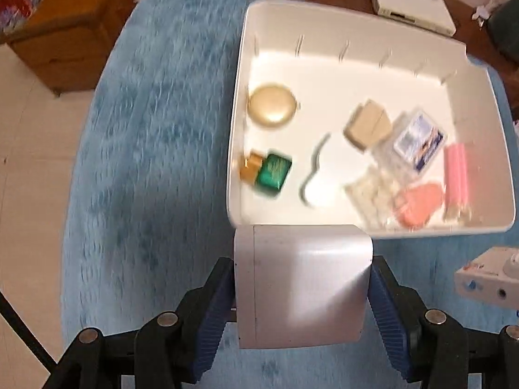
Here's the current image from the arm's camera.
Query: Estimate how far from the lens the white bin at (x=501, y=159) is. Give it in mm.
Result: About 280 mm
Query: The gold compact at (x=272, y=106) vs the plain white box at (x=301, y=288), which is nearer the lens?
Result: The plain white box
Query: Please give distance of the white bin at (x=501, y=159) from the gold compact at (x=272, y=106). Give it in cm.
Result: About 28.2 cm
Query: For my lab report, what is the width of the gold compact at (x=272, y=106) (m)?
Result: About 0.056 m
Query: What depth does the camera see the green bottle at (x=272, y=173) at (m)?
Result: About 0.268 m
